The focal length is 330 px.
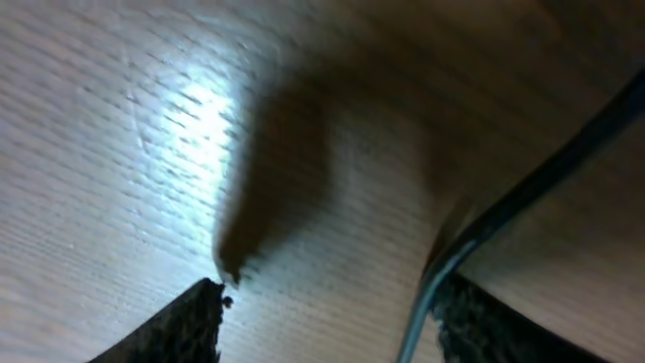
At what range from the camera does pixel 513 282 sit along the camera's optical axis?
3.24 inches

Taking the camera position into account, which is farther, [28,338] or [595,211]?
[28,338]

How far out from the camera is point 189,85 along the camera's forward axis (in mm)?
62

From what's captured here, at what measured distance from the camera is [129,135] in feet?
0.226

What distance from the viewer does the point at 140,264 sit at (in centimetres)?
8.9

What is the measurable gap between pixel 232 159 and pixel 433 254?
0.052 m

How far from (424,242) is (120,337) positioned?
0.340ft

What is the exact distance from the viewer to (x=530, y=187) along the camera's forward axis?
6.8 centimetres

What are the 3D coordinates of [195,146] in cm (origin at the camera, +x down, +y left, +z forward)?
(-0.7, 2.6, 6.9)

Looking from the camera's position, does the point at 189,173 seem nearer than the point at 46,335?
Yes

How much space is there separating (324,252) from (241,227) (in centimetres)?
2.1

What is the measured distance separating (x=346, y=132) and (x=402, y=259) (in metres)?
0.036

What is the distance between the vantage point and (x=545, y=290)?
0.083 m

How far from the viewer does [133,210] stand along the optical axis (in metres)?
0.079

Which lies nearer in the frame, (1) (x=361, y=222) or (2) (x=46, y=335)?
(1) (x=361, y=222)

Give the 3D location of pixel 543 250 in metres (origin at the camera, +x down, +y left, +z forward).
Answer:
(0.017, -0.053, 0.076)

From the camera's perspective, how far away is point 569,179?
0.067 metres
